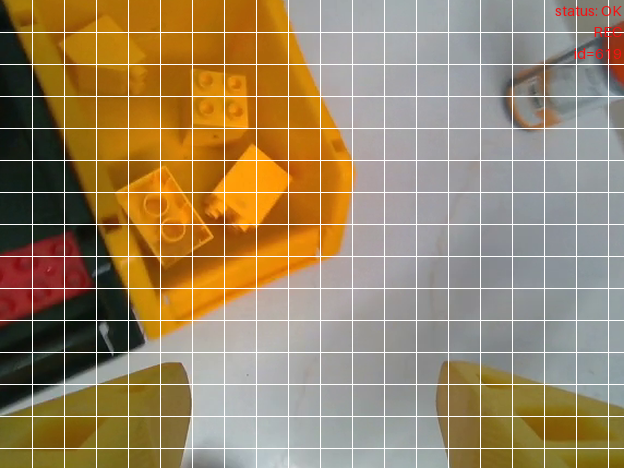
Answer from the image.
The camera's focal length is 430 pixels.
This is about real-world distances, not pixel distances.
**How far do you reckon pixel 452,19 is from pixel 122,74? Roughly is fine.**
about 11 in

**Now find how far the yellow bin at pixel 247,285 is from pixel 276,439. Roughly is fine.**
about 4 in

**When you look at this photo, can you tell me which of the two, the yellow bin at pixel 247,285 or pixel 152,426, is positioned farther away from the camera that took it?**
the yellow bin at pixel 247,285

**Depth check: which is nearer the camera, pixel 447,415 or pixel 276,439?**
pixel 447,415

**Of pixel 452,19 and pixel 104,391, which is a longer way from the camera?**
pixel 452,19

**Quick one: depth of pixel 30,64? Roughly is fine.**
about 7 in

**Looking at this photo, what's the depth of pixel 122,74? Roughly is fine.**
about 9 in

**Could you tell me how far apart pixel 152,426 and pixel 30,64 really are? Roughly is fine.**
about 6 in

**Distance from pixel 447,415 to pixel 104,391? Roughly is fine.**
about 3 in

